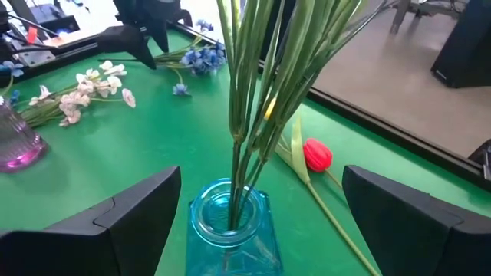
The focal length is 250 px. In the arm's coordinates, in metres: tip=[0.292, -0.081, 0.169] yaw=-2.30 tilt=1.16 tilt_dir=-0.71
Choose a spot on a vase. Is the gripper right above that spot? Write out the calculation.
Vase: at (229, 225)
Going straight down, the gripper lands at: (266, 251)
Error right in the picture ~ -0.024 m
Error up in the picture ~ 0.010 m
Picture right, in the arm's axes = (cos(yaw), sin(yaw)) = (cos(-2.30), sin(-2.30)) = (-0.666, -0.746)
Picture up, in the arm's axes = (-sin(yaw), cos(yaw)) = (0.746, -0.666)
Move = error right * picture right + error up * picture up = -0.024 * (-0.666, -0.746) + 0.010 * (0.746, -0.666) = (0.023, 0.011) m
Goal = tip + move = (0.292, -0.081) + (0.023, 0.011) = (0.315, -0.070) m
Distance to move = sqrt(0.023**2 + 0.011**2) = 0.025 m
Lined up (within 0.02 m)? 0.025 >= 0.02, so no
